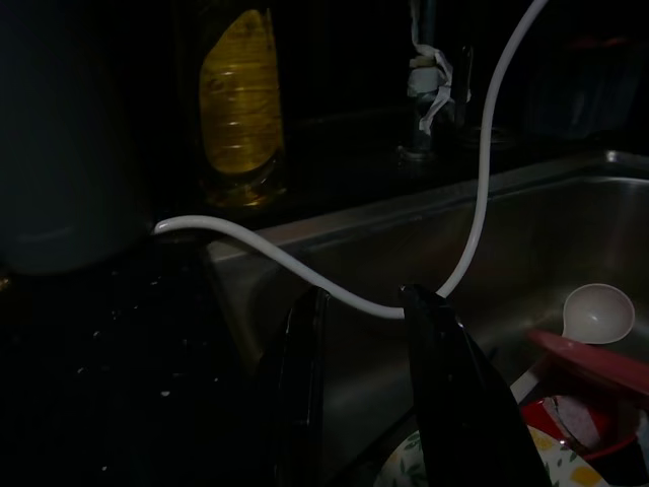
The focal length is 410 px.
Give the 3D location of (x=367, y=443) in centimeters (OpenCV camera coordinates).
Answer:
(3.8, 19.1, 38.5)

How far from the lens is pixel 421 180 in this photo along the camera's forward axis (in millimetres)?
418

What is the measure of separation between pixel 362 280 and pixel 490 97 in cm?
21.6

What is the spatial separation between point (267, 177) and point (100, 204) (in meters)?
0.14

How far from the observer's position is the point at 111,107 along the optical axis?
0.908 feet

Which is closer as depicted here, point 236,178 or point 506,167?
point 236,178

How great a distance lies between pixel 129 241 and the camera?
29.7 centimetres

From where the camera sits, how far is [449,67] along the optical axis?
384 mm

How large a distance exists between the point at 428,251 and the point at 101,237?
0.29 m

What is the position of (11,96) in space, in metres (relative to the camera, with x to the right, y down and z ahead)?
(-0.174, -0.080, 0.224)

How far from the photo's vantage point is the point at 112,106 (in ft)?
0.91

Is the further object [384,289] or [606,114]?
[606,114]

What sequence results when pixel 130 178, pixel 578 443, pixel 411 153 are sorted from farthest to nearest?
pixel 411 153 → pixel 578 443 → pixel 130 178

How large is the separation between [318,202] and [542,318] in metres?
0.33

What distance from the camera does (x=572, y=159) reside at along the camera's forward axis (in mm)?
484

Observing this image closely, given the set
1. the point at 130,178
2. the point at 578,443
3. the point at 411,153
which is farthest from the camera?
the point at 411,153

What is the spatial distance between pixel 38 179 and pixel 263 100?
0.18m

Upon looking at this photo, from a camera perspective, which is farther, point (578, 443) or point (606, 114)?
point (606, 114)

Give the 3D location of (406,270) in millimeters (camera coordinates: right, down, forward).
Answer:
(80, 29, 416)

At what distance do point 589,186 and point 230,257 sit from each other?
0.42m

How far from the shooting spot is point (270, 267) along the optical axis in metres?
0.33

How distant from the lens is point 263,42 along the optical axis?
328 millimetres

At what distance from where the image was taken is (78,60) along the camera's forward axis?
0.25 meters
